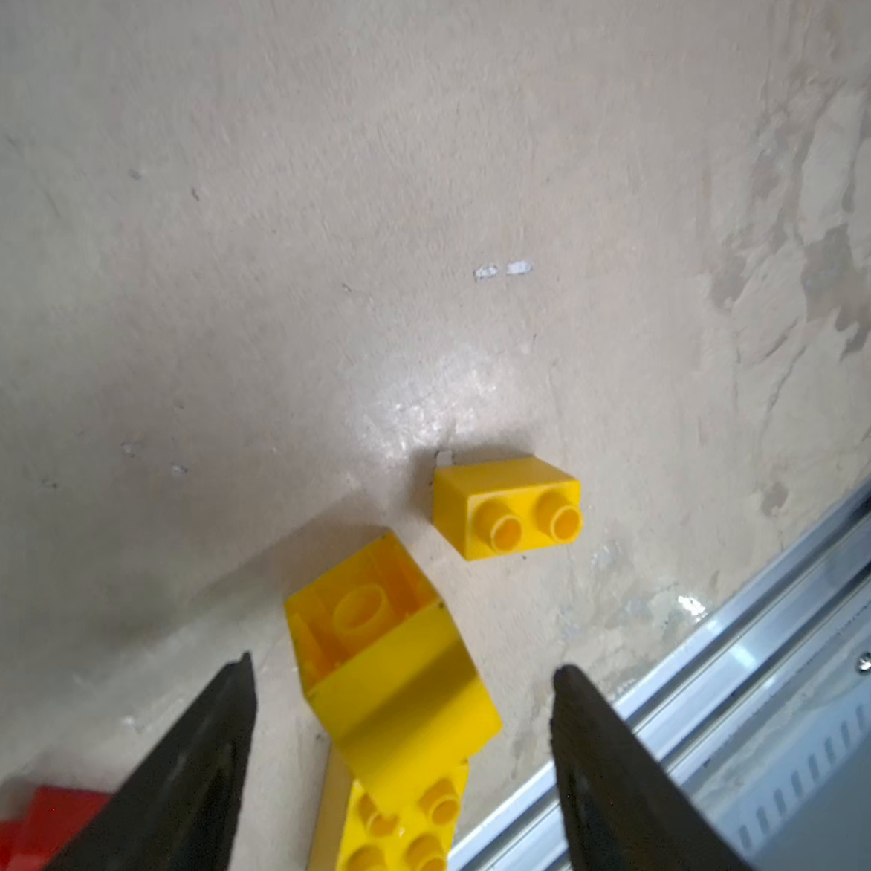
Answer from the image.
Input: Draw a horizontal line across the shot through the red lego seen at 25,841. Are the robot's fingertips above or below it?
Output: above
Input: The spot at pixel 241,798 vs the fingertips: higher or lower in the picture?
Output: lower
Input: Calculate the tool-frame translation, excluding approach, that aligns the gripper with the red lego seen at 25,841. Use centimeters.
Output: left by 7.7 / down by 3.2
